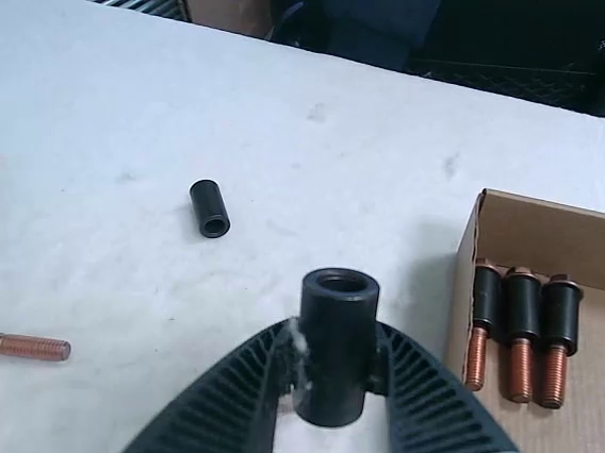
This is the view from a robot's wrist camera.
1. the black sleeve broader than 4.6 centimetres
no
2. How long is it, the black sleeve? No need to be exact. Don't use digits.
four centimetres
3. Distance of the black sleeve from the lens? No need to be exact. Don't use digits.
twelve centimetres
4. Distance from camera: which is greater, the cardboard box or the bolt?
the cardboard box
